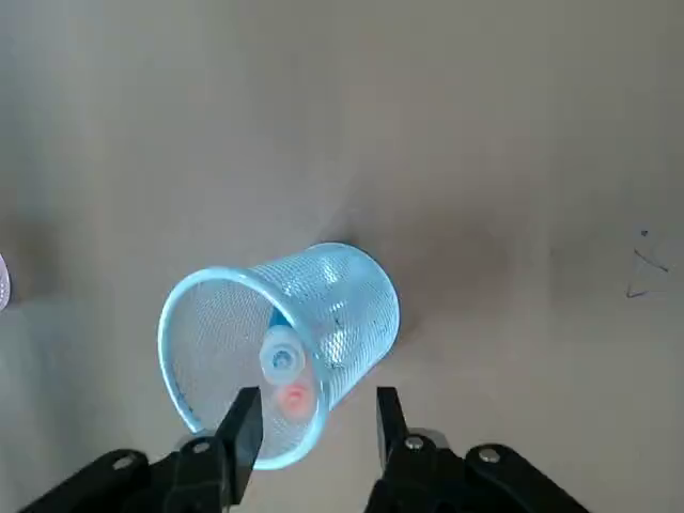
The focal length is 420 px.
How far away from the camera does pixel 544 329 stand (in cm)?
20.5

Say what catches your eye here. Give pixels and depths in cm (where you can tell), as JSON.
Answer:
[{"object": "pale blue pen", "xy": [279, 358], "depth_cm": 16.3}, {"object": "blue mesh cup", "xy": [342, 290]}, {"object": "orange pencil", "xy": [295, 398], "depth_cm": 16.1}]

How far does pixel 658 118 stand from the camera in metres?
0.171

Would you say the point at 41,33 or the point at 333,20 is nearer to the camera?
the point at 333,20

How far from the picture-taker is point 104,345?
1.226 ft

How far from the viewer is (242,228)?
0.913 feet

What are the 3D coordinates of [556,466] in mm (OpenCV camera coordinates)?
(111, 109, 215)

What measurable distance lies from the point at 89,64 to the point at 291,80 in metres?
0.186

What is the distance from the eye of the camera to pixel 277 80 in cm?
24.6

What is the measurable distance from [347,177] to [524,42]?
108 millimetres

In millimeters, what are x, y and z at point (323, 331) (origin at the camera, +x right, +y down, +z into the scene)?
(-8, 29, 165)

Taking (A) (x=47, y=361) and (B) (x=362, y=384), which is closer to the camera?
(B) (x=362, y=384)

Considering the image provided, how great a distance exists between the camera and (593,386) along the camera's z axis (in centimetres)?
20.0

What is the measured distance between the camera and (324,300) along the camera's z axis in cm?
17.8

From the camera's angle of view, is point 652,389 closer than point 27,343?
Yes

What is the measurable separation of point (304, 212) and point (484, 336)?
0.126 metres

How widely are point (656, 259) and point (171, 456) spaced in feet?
0.663

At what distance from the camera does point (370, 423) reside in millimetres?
261
